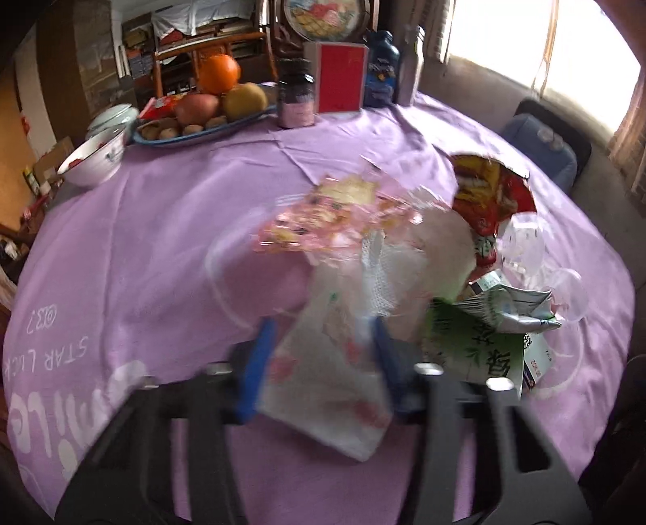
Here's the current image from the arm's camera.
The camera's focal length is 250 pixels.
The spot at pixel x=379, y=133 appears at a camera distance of 36.1 centimetres.
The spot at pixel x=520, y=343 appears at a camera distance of 12.5 centimetres.
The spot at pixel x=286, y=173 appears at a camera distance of 26.9 centimetres.
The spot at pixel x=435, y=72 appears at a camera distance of 106.9 centimetres.
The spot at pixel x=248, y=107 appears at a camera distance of 34.3 centimetres.
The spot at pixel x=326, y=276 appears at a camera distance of 15.3 centimetres.
